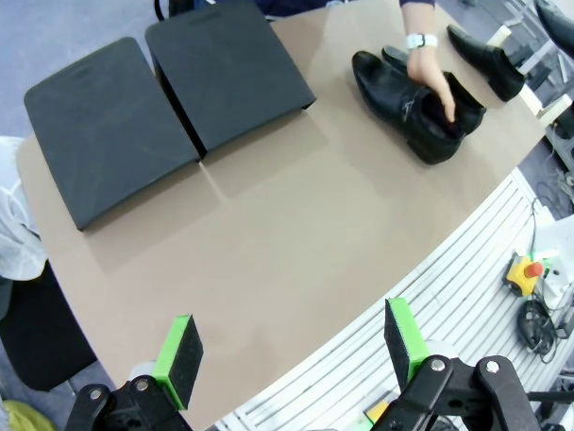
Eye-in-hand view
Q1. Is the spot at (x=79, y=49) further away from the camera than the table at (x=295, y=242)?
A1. yes

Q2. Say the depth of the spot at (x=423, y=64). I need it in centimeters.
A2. 55.6 centimeters

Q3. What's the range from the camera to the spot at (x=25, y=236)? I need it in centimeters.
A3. 79.5 centimeters

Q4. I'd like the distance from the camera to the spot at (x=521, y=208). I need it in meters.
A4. 0.844 meters

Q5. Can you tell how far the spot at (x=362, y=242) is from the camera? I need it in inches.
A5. 22.4 inches

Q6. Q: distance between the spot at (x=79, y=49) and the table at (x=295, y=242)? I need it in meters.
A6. 1.941 meters

